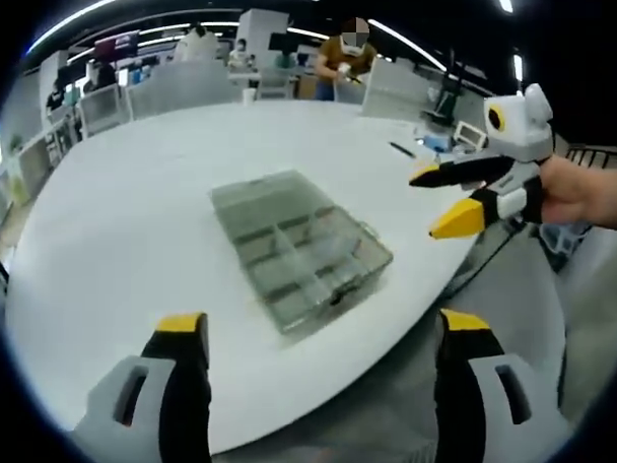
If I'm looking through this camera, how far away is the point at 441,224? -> about 14.8 cm
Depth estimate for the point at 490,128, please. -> about 14.7 cm
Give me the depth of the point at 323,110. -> about 100.8 cm
